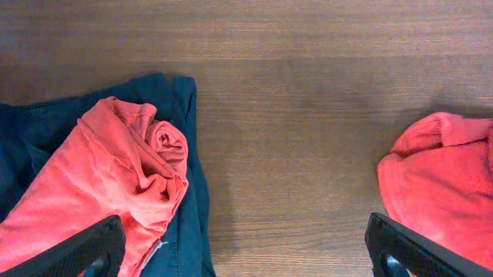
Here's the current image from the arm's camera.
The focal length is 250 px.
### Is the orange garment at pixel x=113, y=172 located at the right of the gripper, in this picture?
no

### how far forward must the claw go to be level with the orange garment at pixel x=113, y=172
14.1 cm.

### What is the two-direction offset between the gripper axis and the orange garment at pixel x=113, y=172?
13.5 cm to the left / 7.0 cm down.

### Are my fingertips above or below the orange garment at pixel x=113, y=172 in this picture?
Below.

